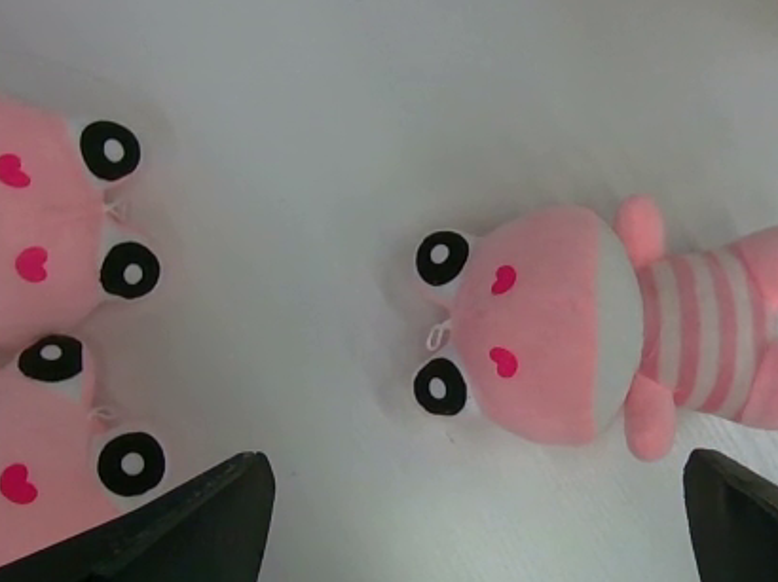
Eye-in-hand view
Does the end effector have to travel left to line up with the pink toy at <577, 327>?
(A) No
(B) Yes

A

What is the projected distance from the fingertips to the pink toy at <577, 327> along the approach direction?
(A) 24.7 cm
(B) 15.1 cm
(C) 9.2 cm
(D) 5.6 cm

B

